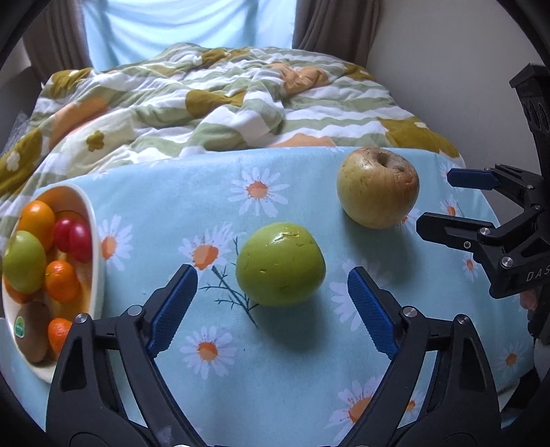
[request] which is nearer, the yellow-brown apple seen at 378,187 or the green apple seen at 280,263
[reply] green apple
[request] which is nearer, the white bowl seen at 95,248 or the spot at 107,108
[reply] white bowl seen at 95,248
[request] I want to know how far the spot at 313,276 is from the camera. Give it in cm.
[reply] 11.4
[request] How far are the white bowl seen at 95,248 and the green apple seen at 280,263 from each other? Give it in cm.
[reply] 13.3
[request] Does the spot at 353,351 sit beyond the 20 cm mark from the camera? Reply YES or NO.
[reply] NO
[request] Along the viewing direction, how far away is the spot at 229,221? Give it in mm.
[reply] 173
